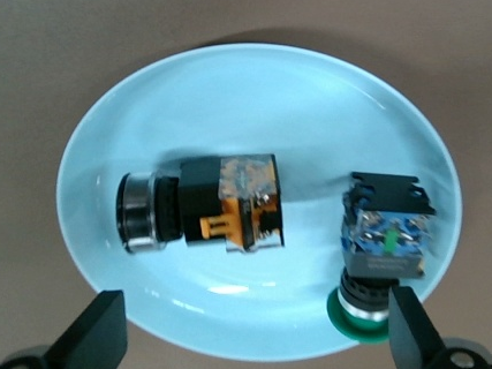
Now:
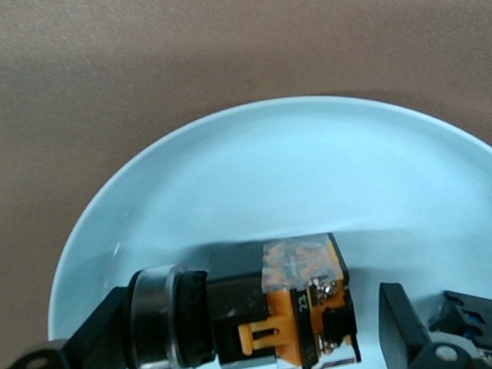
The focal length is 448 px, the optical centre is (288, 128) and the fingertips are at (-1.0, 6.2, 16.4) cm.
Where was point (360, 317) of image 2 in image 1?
[285, 210]
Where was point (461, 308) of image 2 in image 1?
[360, 183]
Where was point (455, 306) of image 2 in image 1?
[357, 182]
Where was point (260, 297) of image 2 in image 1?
[217, 202]
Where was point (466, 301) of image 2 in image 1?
[365, 178]
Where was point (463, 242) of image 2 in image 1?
[363, 138]
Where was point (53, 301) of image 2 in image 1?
[60, 204]
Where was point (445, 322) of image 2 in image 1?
[351, 193]
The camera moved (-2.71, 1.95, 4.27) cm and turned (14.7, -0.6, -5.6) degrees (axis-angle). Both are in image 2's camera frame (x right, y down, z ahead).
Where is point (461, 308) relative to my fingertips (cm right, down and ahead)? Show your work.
Same point in image 1: (360, 183)
Lens distortion: small
With the camera's turn undone = (360, 183) rotated by (-14.7, 0.6, 5.6) degrees = (358, 314)
Parallax in x = 358 − 461 = -103 px
Pixels from centre = 358 − 288 = 70 px
Depth = (focal length × move right − pixels from centre × move ahead) ÷ parallax = (448 × (-2.71) − 70 × 4.27) ÷ (-103) = (-1214.08 − 298.9) ÷ (-103) = -1512.98 ÷ (-103) = 14.7 cm
Right of the camera = (x − centre x) × depth ÷ focal length = (461 − 288) × 14.7 ÷ 448 = 5.7 cm
Down from the camera = (y − centre y) × depth ÷ focal length = (308 − 128) × 14.7 ÷ 448 = 5.9 cm
Offset = (right, down, depth) − fingertips = (5.7, 5.9, 14.7) − (-1.0, 6.2, 16.4) = (6.7, -0.3, -1.7) cm
Between the fingers? no
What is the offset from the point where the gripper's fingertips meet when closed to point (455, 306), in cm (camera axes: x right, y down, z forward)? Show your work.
Same point in image 1: (357, 182)
Lens distortion: small
With the camera's turn undone = (357, 182) rotated by (-14.7, 0.6, 5.6) degrees = (355, 313)
Parallax in x = 355 − 455 = -100 px
Pixels from centre = 355 − 288 = 67 px
Depth = (focal length × move right − pixels from centre × move ahead) ÷ parallax = (448 × (-2.71) − 67 × 4.27) ÷ (-100) = (-1214.08 − 286.09) ÷ (-100) = -1500.17 ÷ (-100) = 15.0 cm
Right of the camera = (x − centre x) × depth ÷ focal length = (455 − 288) × 15.0 ÷ 448 = 5.6 cm
Down from the camera = (y − centre y) × depth ÷ focal length = (306 − 128) × 15.0 ÷ 448 = 6.0 cm
Offset = (right, down, depth) − fingertips = (5.6, 6.0, 15.0) − (-1.0, 6.2, 16.4) = (6.6, -0.2, -1.4) cm
Between the fingers? no
